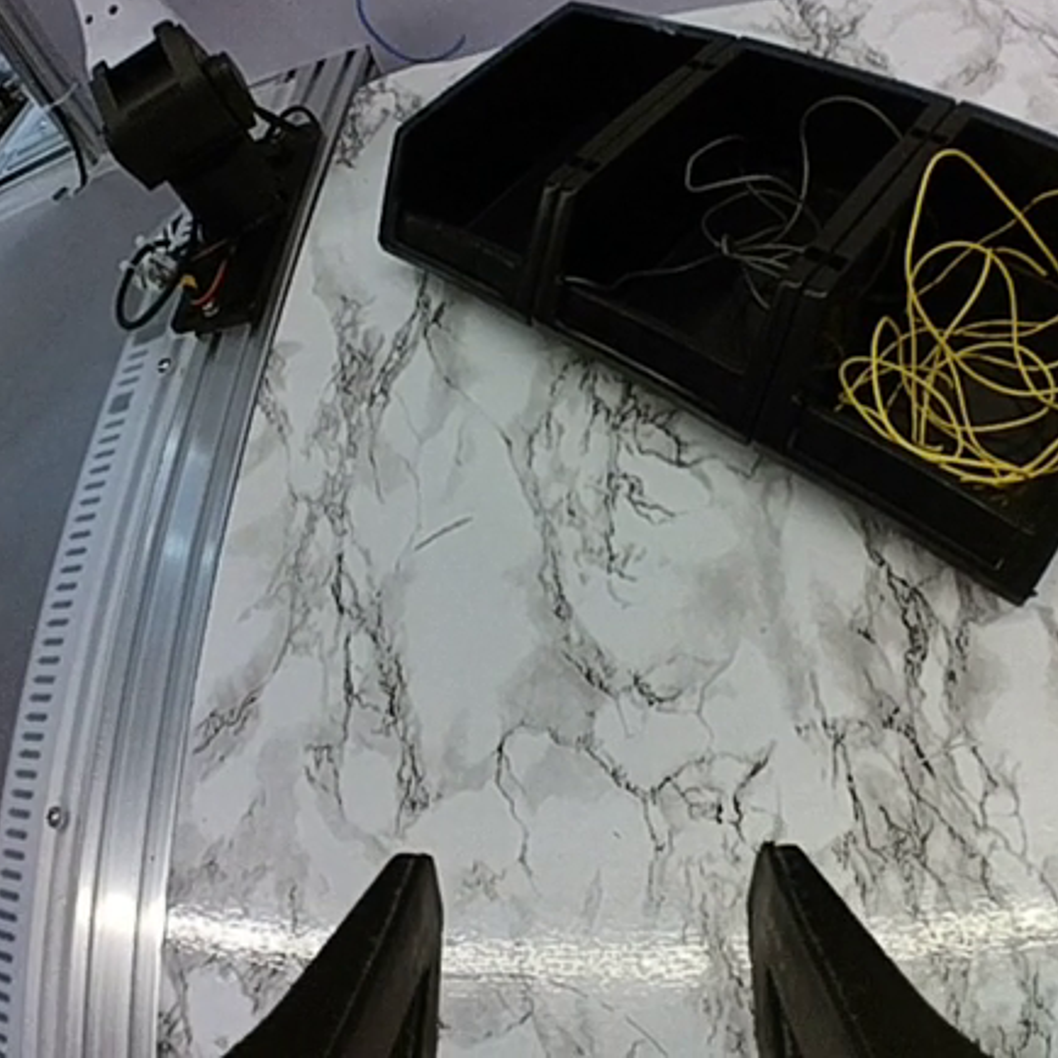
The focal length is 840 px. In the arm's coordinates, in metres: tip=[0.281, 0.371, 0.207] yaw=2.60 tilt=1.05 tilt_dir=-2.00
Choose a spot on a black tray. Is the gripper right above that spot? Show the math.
Black tray: at (1003, 535)
Going straight down, the gripper lands at: (711, 932)
Offset right in the picture ≈ 0.111 m
Offset up in the picture ≈ 0.114 m
Picture right, in the arm's axes = (cos(yaw), sin(yaw)) = (cos(2.60), sin(2.60)) = (-0.857, 0.516)
Picture up, in the arm's axes = (-sin(yaw), cos(yaw)) = (-0.516, -0.857)
Move = offset right * picture right + offset up * picture up = 0.111 * (-0.857, 0.516) + 0.114 * (-0.516, -0.857) = (-0.154, -0.040) m
Goal = tip + move = (0.281, 0.371) + (-0.154, -0.040) = (0.127, 0.331) m
Length of the move = sqrt((-0.154)^2 + (-0.040)^2) = 0.159 m
Lined up (within 0.02 m)? 0.159 >= 0.02, so no
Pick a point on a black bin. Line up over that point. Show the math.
Black bin: at (476, 157)
Going straight down, the gripper lands at: (711, 932)
Offset right in the picture ≈ -0.092 m
Offset up in the picture ≈ 0.380 m
Picture right, in the arm's axes = (cos(yaw), sin(yaw)) = (cos(2.60), sin(2.60)) = (-0.857, 0.516)
Picture up, in the arm's axes = (-sin(yaw), cos(yaw)) = (-0.516, -0.857)
Move = offset right * picture right + offset up * picture up = -0.092 * (-0.857, 0.516) + 0.380 * (-0.516, -0.857) = (-0.117, -0.373) m
Goal = tip + move = (0.281, 0.371) + (-0.117, -0.373) = (0.164, -0.002) m
Length of the move = sqrt((-0.117)^2 + (-0.373)^2) = 0.391 m
Lined up to begin with (within 0.02 m)? 0.391 >= 0.02, so no
